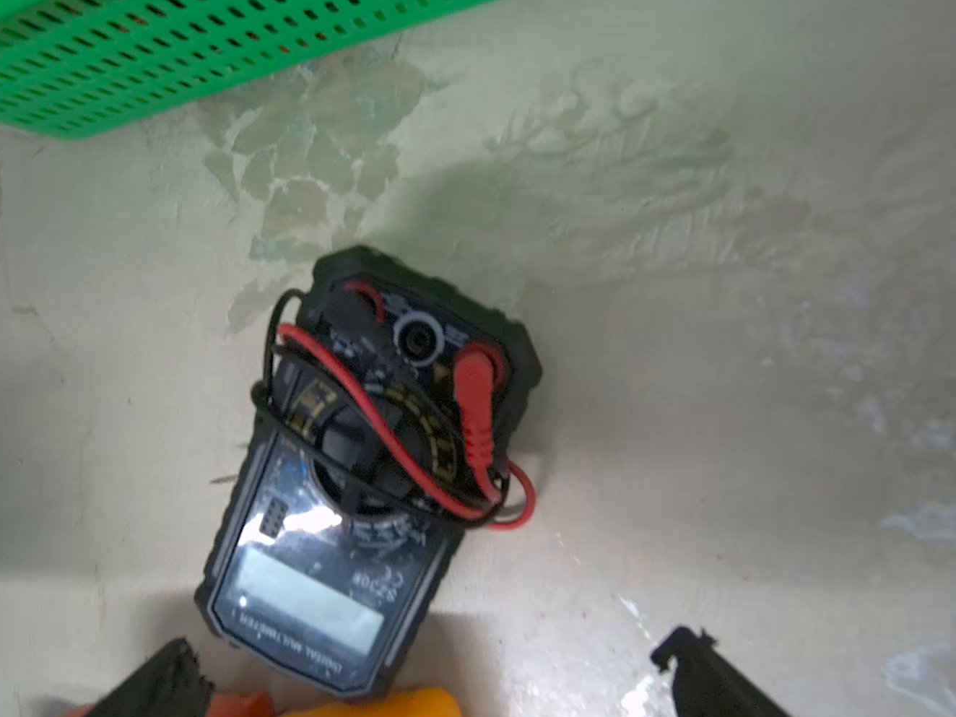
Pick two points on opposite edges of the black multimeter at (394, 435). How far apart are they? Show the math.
Real size ≈ 11.8 cm
Edges: (326, 689), (438, 278)
Apparent size = √((438 − 326)² + (689 − 278)²) = 426 px
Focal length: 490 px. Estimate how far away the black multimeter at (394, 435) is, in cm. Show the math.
Distance from the camera = focal length × real size ÷ apparent size = 490 × 11.8 ÷ 426 = 13.6 cm
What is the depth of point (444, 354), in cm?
12.6
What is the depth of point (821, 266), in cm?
13.8
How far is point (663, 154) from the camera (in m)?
0.151
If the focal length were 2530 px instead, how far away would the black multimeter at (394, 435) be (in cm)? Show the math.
Distance from the camera = focal length × real size ÷ apparent size = 2530 × 11.8 ÷ 426 = 70.1 cm
